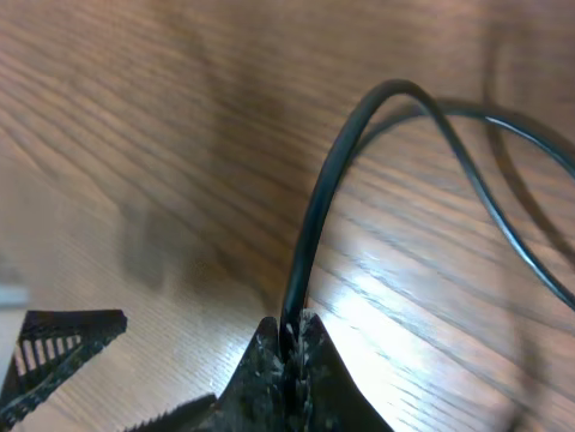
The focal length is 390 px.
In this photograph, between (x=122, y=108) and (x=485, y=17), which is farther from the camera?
(x=122, y=108)

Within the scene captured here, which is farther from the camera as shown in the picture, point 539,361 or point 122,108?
point 122,108

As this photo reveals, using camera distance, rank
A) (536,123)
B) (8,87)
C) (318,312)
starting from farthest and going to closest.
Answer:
(8,87), (318,312), (536,123)

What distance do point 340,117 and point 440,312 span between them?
0.106 metres

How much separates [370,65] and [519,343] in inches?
5.64

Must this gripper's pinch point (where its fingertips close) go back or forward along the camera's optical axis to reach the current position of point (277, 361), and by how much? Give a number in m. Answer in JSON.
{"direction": "back", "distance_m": 0.024}

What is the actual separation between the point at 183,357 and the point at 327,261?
123 millimetres

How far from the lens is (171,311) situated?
10.00 inches

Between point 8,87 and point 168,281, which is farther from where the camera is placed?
point 8,87

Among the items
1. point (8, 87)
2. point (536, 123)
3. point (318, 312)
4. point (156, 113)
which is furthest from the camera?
point (8, 87)

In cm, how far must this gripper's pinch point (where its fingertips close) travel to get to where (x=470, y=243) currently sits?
11.9

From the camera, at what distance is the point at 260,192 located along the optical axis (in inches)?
8.54

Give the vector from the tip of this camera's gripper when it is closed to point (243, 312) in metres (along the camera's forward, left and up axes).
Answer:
(0.136, 0.024, -0.023)

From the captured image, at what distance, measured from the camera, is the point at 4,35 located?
292 mm

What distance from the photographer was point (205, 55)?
8.69 inches

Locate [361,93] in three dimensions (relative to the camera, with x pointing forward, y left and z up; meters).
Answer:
(0.188, -0.035, 0.059)

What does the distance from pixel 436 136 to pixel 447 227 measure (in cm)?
4.2

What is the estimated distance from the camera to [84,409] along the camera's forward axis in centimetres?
30.5

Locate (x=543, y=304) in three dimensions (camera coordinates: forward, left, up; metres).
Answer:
(0.168, -0.110, -0.038)

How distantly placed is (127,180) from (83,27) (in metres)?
0.108

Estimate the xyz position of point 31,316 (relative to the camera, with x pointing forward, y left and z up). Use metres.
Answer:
(0.200, 0.134, -0.052)

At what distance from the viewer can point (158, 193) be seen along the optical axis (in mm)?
247

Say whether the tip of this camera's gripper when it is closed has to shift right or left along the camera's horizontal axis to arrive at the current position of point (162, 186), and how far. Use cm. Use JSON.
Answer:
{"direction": "left", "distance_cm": 7.7}

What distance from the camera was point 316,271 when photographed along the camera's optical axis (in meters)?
0.208

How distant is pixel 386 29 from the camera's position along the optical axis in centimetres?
18.0

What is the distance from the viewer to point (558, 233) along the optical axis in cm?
16.2

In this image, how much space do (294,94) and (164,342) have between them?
0.181m
